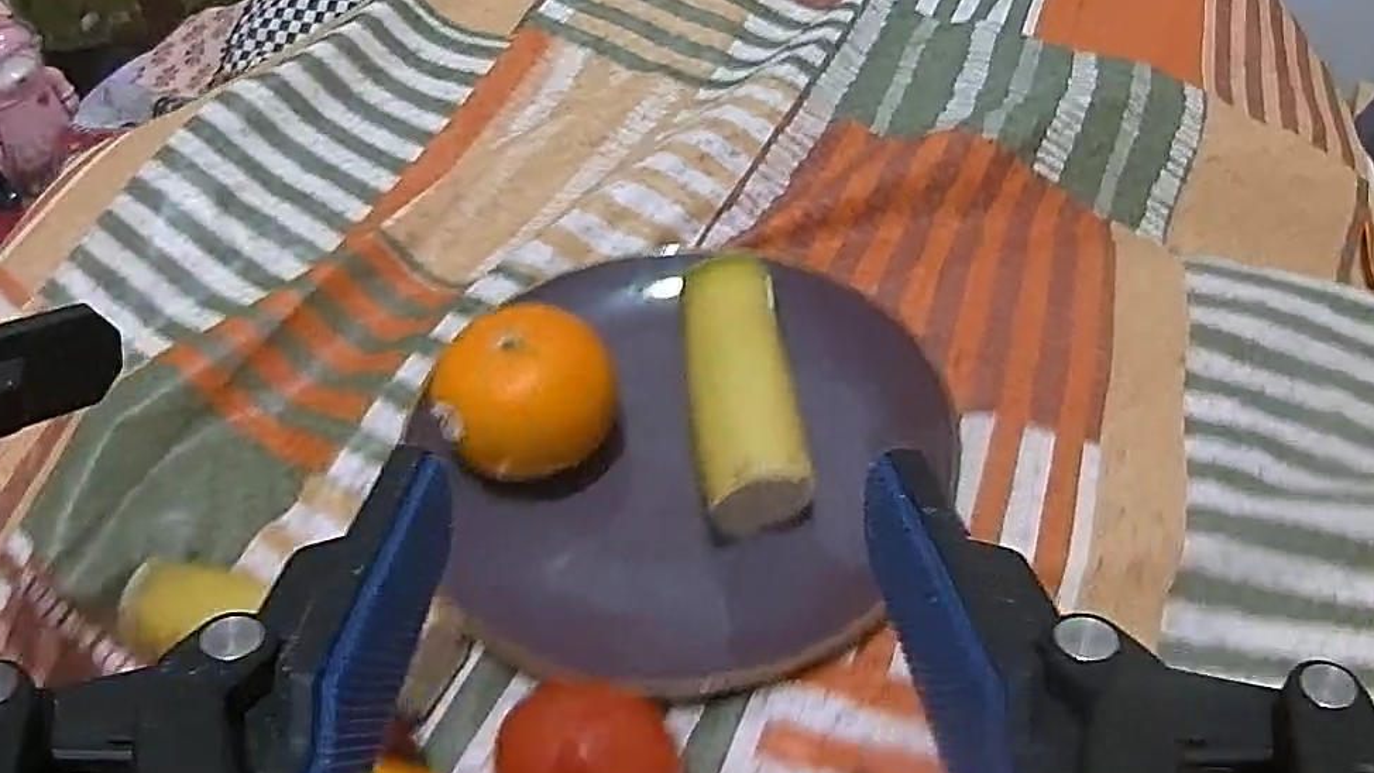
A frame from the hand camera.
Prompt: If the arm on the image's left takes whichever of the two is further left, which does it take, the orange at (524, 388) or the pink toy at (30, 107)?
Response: The pink toy.

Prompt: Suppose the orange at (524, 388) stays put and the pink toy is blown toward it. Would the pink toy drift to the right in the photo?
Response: Yes.

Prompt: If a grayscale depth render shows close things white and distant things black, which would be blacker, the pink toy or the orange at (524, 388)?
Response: The pink toy.

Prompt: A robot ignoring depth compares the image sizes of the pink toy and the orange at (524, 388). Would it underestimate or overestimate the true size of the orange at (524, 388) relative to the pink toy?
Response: Overestimate.

